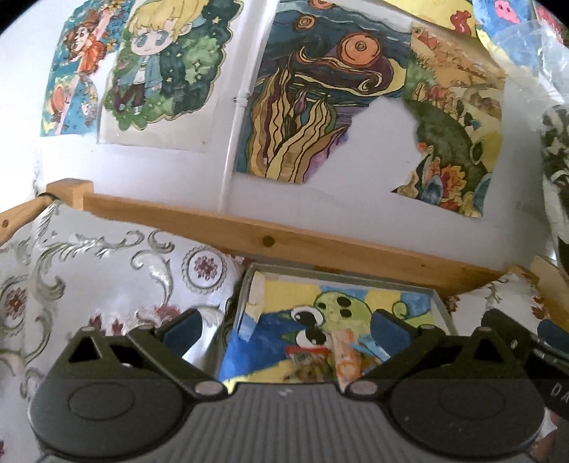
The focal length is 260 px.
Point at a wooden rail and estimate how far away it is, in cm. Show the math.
Pixel: (270, 231)
Edge pixels: (269, 257), (276, 223)
Size in the image = √((276 - 269)² + (257 - 223)²) = 35 px
Actual size ≈ 5.7 cm
Depth = focal length · actual size / size in the image = 260 · 5.7 / 35 = 42.3 cm
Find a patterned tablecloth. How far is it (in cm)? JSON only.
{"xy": [107, 271], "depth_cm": 26.2}
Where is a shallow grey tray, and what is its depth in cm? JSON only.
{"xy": [245, 296], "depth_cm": 37.8}
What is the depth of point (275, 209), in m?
0.47
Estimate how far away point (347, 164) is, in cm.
44.1
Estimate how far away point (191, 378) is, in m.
0.06
